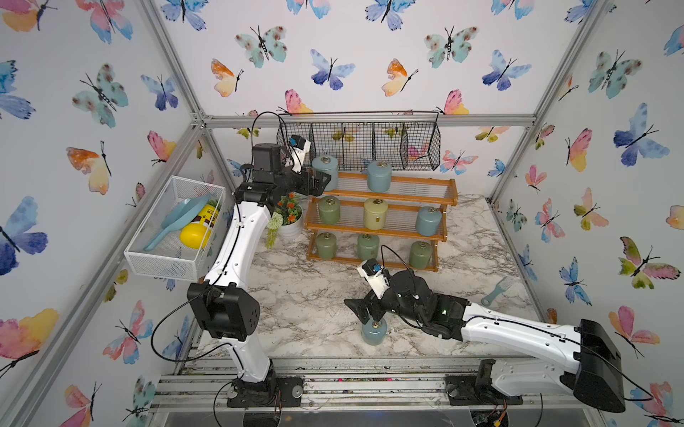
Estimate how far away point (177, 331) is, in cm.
85.9
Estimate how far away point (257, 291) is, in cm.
95.4
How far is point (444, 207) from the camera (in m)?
0.939
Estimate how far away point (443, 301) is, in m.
0.590
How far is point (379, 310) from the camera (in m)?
0.651
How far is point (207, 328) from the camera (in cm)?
50.0
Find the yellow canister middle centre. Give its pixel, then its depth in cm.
(375, 209), 88.1 cm
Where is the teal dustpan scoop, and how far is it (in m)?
(182, 214), 0.686 m
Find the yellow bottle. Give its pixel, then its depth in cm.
(196, 235), 70.9 cm
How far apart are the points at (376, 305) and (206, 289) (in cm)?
36.2
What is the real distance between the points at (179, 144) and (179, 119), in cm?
14.2
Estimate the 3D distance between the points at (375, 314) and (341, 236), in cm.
50.6
